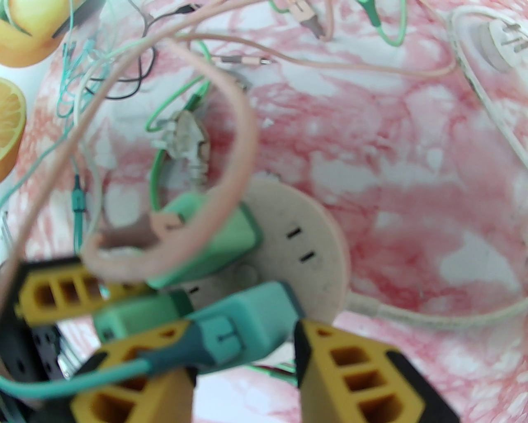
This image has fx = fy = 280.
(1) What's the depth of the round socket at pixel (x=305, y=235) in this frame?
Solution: roughly 12.2 centimetres
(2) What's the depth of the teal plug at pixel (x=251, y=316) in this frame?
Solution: roughly 8.4 centimetres
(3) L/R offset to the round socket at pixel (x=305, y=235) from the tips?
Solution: 2.4 centimetres to the right
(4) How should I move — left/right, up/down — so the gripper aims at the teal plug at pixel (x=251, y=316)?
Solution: 0.1 centimetres to the left and 1.3 centimetres up
